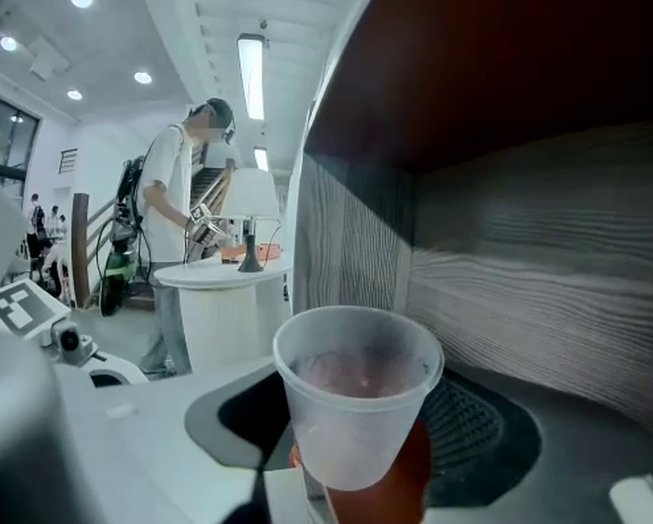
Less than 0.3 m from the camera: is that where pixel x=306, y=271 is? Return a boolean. True
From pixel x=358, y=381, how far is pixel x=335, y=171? I get 0.178 m.
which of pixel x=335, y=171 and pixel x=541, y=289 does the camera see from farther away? My answer is pixel x=335, y=171.
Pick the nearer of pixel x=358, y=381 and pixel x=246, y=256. Looks like pixel x=358, y=381.
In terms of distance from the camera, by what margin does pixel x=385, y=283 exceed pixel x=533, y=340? Estimated 0.133 m.
